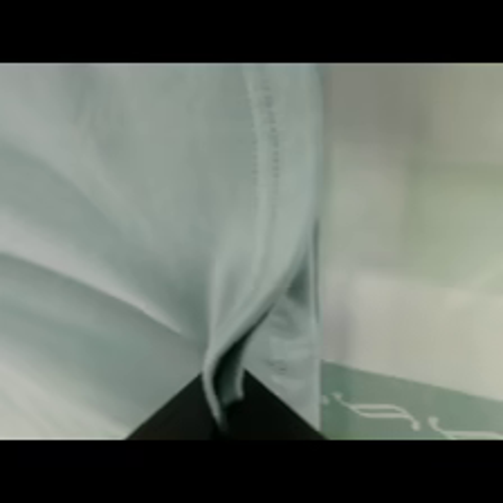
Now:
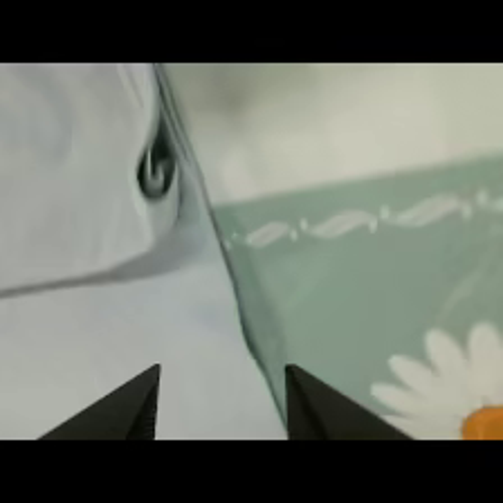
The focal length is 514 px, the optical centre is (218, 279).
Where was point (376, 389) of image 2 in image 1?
out of view
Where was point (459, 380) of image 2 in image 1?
out of view
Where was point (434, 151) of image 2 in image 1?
out of view
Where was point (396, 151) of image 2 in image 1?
out of view
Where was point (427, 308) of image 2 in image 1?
out of view
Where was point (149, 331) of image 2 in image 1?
hidden
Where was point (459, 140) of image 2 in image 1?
out of view
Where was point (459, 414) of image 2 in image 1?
out of view
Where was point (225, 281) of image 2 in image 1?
hidden
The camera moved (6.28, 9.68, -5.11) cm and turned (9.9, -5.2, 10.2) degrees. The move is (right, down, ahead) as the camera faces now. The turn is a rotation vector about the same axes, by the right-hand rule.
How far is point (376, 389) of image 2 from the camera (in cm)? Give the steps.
Match in image 1: out of view, so can't triangulate
Estimated depth ≈ 26.3 cm
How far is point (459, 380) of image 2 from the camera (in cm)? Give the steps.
Match in image 1: out of view, so can't triangulate
Estimated depth ≈ 24.0 cm
